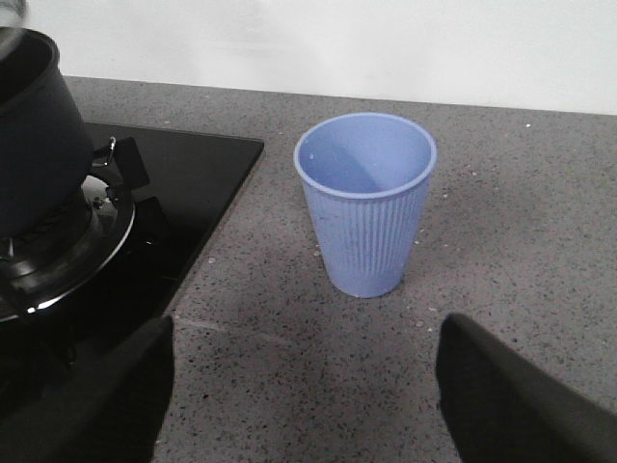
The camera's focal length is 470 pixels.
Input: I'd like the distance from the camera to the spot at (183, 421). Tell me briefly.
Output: Maybe 27.9 cm.
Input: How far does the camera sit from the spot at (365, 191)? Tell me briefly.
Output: 33.8 cm from the camera.
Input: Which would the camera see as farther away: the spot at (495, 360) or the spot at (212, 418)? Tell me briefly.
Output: The spot at (212, 418) is further away.
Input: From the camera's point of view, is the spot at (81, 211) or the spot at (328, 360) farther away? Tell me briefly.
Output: It's the spot at (81, 211).
